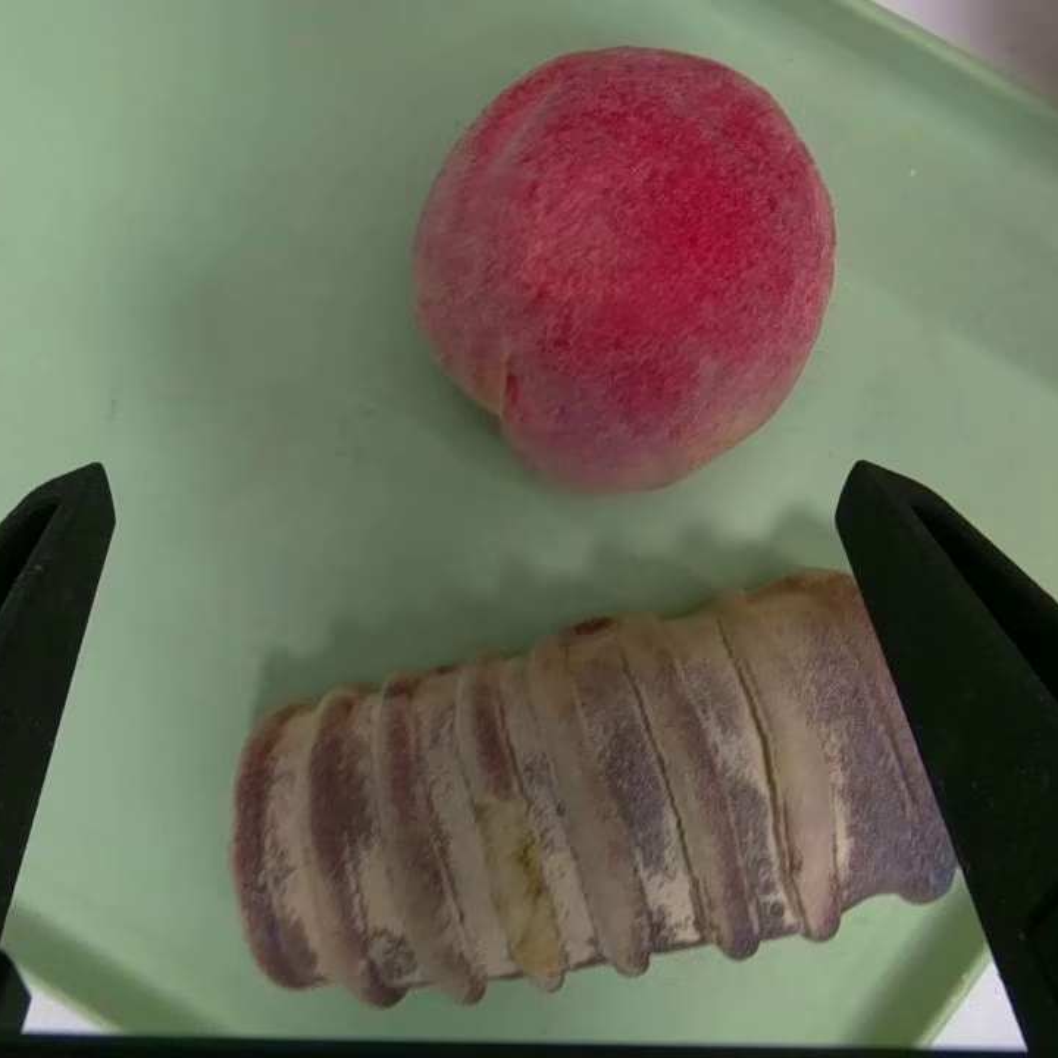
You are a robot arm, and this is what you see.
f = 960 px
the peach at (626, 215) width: 6.3cm.
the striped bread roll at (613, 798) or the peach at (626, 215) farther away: The striped bread roll.
